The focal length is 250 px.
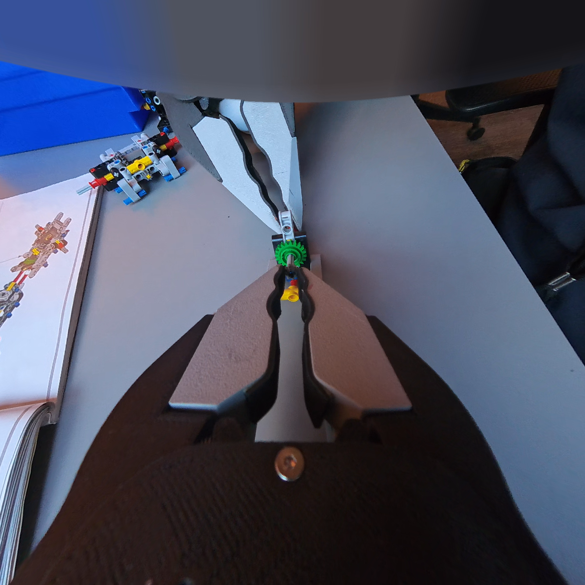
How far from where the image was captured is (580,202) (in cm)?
17.2

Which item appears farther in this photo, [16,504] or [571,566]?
[16,504]

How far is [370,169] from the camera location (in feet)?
0.75

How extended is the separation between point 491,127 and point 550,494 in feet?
5.32

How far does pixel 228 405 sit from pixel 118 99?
0.38 metres

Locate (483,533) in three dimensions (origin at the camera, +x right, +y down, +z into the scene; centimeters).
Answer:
(3.2, 4.1, 4.1)

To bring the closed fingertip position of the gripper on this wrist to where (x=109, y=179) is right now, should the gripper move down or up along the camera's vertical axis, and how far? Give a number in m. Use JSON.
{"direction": "up", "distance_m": 0.105}

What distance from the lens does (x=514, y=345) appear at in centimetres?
14.6

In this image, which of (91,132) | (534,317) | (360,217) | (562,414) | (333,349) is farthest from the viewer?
(91,132)

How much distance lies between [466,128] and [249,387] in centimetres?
165.0

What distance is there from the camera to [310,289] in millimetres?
110

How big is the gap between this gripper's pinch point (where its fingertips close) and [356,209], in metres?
0.10

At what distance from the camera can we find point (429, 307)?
0.538ft

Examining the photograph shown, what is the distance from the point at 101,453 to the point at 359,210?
212mm

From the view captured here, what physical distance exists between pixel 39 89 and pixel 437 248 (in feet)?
1.45

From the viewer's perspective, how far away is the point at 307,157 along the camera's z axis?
24.9 cm

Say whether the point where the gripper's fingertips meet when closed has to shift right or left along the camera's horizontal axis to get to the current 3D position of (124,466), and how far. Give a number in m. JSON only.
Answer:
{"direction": "left", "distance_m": 0.036}

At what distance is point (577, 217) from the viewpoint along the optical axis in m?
0.16

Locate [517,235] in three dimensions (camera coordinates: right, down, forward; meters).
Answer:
(0.194, -0.049, 0.211)

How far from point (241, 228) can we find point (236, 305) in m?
0.14

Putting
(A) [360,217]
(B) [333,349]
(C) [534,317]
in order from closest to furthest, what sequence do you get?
(B) [333,349]
(C) [534,317]
(A) [360,217]

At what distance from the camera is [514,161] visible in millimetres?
319

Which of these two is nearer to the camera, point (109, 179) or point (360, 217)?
point (360, 217)

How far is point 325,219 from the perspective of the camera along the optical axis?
21.1cm

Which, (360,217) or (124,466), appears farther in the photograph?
(360,217)

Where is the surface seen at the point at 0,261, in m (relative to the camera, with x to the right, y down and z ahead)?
(-0.292, -0.031, 0.245)

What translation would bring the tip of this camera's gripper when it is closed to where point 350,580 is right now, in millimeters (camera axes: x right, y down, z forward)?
(9, 58, -115)
